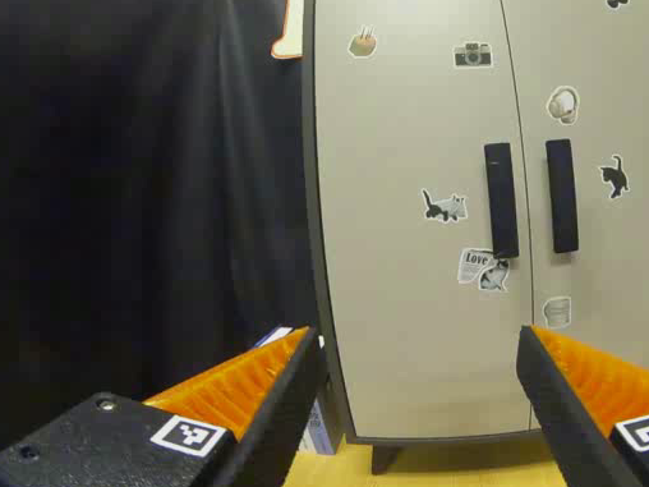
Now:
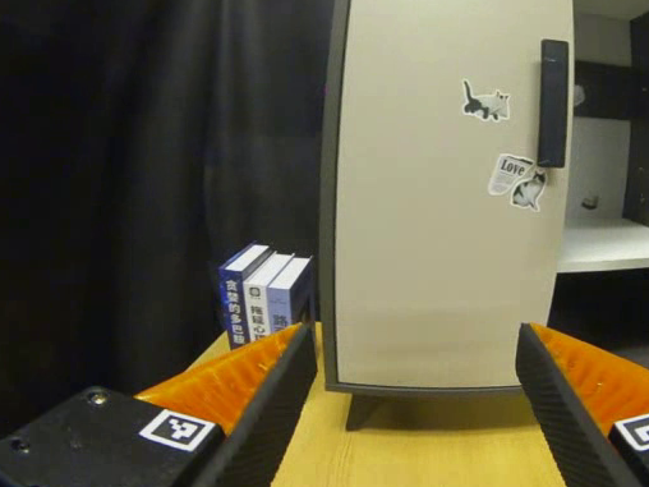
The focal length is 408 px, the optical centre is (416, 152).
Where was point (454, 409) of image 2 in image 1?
[472, 456]
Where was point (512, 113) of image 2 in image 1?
[470, 212]
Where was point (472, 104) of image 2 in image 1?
[432, 209]
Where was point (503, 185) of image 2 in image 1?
[471, 274]
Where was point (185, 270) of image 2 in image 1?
[225, 346]
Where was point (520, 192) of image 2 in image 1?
[486, 278]
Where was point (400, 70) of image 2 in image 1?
[366, 186]
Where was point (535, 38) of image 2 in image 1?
[481, 143]
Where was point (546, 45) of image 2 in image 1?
[489, 149]
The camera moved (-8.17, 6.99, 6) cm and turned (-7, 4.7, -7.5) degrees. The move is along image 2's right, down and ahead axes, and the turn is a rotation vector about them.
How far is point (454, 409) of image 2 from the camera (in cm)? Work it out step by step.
Match in image 1: (472, 456)
Lens distortion: too large to triangulate
Depth: about 52.5 cm
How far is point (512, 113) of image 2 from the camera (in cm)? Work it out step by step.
Match in image 1: (470, 212)
Lens distortion: too large to triangulate
Depth: about 41.0 cm
